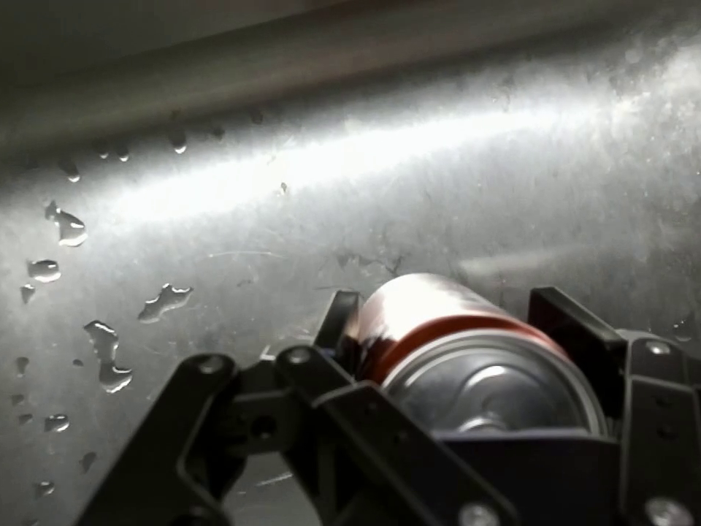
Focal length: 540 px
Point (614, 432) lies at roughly 12.9 centimeters from the camera.
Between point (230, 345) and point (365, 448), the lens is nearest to point (365, 448).
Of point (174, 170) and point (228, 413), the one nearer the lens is point (228, 413).
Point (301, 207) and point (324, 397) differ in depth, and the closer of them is point (324, 397).
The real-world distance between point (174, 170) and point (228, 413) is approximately 13.5 centimeters.
